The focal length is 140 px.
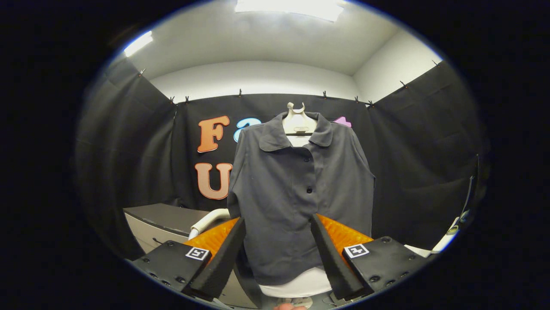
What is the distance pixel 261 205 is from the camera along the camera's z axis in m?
0.35

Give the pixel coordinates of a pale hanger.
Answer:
(298, 123)

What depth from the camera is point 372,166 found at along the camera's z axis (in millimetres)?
1109

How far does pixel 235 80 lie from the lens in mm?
1319

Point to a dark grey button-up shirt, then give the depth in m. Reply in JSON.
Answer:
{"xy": [296, 189], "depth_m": 0.367}

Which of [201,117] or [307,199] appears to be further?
[201,117]

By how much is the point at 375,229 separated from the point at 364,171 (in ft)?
3.64

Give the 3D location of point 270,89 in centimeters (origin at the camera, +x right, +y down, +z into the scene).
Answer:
(-9.4, -85.8, 137.5)

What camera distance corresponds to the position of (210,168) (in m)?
1.02

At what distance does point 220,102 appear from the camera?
112.1cm

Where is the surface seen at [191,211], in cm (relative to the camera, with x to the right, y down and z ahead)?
(-46.0, 33.2, 56.2)

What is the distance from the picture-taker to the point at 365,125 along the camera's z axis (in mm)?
1186

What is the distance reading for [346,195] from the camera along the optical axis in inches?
14.59

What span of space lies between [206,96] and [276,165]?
1.37 meters

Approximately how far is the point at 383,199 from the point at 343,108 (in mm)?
1108

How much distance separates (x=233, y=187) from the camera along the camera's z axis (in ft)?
1.24

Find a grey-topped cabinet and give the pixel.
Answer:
(165, 214)

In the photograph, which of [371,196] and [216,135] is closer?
[371,196]

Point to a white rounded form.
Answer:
(300, 283)

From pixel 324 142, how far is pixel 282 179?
18.1cm

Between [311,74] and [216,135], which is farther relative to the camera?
[311,74]
